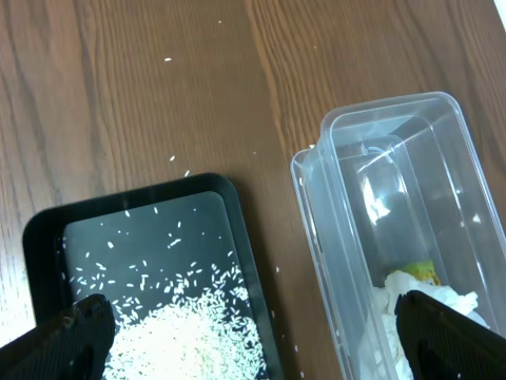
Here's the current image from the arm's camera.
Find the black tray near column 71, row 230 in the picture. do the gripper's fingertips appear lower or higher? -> Lower
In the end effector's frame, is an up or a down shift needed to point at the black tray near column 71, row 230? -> Down
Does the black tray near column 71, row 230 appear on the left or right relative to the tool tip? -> Left
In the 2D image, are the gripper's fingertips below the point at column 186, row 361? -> No
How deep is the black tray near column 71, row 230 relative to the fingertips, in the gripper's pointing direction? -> Around 20.3cm
